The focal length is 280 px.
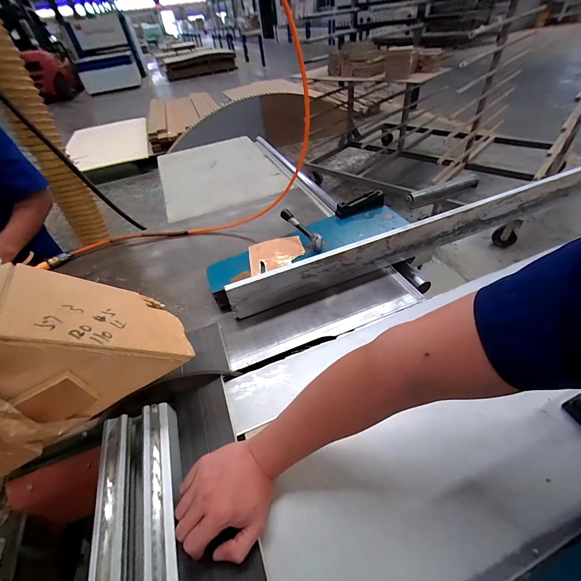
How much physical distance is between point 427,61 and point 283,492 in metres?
2.92

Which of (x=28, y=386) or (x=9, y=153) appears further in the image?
(x=9, y=153)

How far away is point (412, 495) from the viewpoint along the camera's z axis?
14.52 inches

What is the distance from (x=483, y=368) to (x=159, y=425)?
415 millimetres

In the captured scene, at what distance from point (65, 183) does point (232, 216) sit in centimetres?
71.1

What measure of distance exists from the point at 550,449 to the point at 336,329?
1.151 feet

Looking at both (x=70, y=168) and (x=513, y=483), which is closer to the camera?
(x=513, y=483)

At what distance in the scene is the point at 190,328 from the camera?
0.62 m

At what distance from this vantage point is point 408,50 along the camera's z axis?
2108 millimetres

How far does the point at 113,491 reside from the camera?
1.127 feet

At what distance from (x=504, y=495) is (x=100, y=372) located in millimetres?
523

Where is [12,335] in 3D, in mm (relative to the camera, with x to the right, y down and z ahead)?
(-258, 41, 259)

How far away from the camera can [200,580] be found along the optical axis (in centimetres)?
31.7

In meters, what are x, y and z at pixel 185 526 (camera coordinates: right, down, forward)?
(-0.119, 0.268, 0.317)

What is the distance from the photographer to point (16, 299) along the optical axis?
29.6 centimetres

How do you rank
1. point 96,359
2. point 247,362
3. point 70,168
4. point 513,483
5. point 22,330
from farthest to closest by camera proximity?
1. point 70,168
2. point 247,362
3. point 513,483
4. point 96,359
5. point 22,330

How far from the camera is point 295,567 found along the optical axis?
32.5 cm

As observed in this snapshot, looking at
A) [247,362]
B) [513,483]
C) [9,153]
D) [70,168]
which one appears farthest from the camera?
[70,168]

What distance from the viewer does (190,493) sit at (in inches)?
13.10

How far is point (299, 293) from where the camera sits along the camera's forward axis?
632 millimetres

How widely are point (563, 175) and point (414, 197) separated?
0.37m

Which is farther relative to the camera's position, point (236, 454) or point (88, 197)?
point (88, 197)

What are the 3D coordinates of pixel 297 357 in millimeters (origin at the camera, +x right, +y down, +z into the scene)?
(14, 128, 531)
